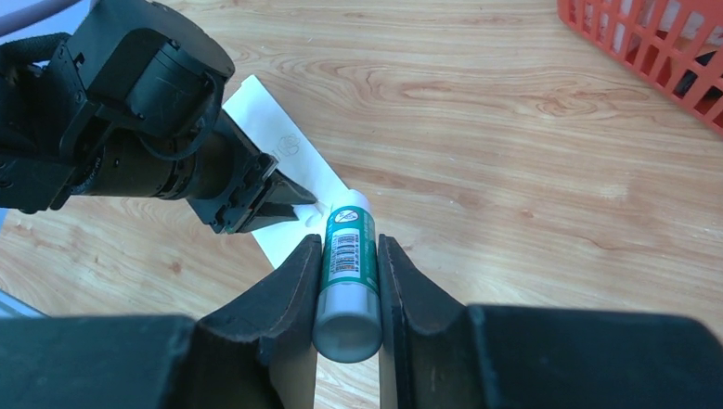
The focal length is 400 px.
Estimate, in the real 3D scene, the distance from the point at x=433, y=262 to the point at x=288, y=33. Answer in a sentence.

I get 0.318 m.

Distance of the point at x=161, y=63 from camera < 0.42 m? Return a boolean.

true

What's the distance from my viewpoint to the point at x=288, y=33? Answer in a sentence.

It's roughly 0.468 m from the lens.

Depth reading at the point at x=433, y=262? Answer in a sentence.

Its depth is about 0.355 m.

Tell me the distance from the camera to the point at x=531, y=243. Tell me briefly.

Close to 0.333 m.

